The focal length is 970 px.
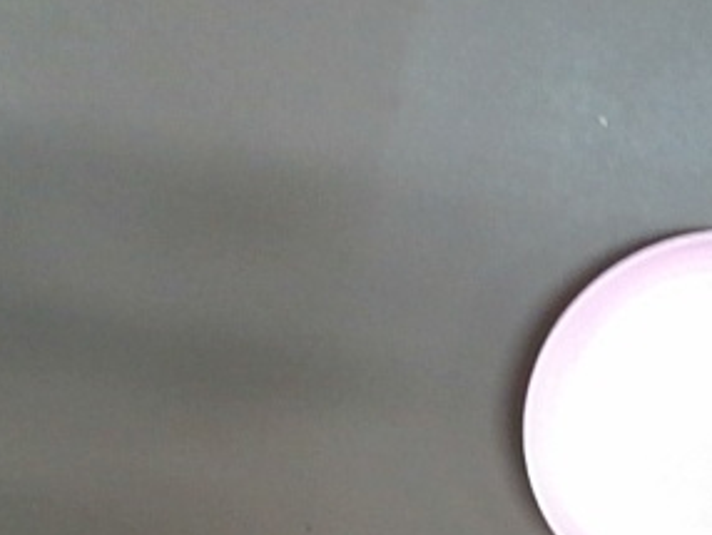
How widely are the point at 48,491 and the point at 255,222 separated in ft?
0.63

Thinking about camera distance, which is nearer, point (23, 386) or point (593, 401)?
point (593, 401)

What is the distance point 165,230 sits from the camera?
0.51 m

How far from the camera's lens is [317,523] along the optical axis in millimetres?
519

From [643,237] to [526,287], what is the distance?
0.06 m

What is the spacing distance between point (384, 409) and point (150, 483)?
0.14 m

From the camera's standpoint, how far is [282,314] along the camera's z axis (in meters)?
0.51

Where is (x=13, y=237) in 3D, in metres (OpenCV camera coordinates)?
(-0.181, -0.015, 0.516)

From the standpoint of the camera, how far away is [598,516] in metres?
0.49

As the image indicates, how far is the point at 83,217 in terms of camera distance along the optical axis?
0.51 meters

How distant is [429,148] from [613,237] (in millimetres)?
103

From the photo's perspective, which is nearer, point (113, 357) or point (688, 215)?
point (688, 215)

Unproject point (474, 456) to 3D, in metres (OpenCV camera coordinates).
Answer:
(0.063, 0.101, 0.506)

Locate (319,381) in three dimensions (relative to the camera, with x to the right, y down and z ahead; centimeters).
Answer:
(-1.9, 6.1, 51.0)

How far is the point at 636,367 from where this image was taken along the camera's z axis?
0.48m

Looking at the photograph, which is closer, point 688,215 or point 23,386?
point 688,215

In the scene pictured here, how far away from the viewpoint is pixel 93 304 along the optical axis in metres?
0.52

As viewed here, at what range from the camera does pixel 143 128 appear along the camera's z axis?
0.50m

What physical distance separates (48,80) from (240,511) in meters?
0.25

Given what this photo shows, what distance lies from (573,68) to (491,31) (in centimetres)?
4.4

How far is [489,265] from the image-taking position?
1.621ft
